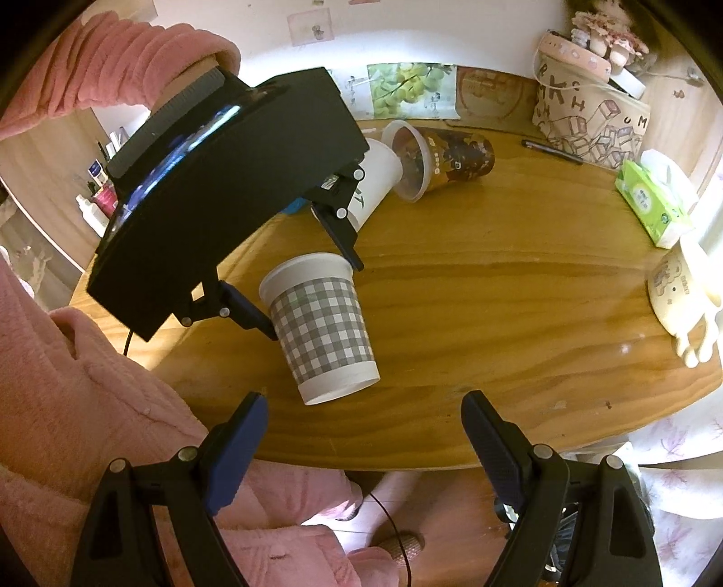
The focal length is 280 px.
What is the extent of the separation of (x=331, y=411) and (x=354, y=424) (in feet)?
0.064

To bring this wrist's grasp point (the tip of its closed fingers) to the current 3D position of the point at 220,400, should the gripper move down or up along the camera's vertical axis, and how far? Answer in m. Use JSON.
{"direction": "down", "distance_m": 0.033}

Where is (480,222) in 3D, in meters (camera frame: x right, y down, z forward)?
(0.117, -0.100, 0.259)

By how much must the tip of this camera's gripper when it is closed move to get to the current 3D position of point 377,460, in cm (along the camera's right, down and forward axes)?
(0.7, 6.2, 4.7)

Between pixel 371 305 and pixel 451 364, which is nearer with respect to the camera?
pixel 451 364

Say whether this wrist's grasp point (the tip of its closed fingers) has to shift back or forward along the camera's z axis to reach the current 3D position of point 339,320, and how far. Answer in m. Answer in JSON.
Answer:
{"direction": "forward", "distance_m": 0.034}

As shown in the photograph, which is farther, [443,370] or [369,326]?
[369,326]

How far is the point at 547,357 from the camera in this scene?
0.190 meters

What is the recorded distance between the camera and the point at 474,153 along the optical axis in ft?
0.795

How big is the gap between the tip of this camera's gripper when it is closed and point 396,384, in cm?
7.4

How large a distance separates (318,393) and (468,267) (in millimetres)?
169

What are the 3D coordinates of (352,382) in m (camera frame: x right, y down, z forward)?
(-0.008, 0.036, 0.155)

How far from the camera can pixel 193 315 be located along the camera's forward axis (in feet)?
0.513

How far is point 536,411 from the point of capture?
0.173 m

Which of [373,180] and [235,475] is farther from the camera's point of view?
[373,180]

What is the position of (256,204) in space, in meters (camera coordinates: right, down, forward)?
(-0.030, -0.031, 0.068)

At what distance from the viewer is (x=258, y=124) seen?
0.185 ft

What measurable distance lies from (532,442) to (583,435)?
4.9 centimetres

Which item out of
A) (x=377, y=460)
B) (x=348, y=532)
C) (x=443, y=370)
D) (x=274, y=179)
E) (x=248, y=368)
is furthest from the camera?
(x=348, y=532)

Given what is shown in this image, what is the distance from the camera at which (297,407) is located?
0.200 m

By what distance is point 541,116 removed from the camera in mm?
330

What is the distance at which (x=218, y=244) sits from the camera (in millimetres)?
69

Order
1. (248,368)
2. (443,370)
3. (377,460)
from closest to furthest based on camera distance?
(377,460), (443,370), (248,368)

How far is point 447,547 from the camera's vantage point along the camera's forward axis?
0.638 m

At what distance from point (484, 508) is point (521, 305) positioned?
31.87 inches

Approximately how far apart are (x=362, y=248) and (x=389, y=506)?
31.84 inches

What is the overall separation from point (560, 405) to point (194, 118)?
0.275 meters
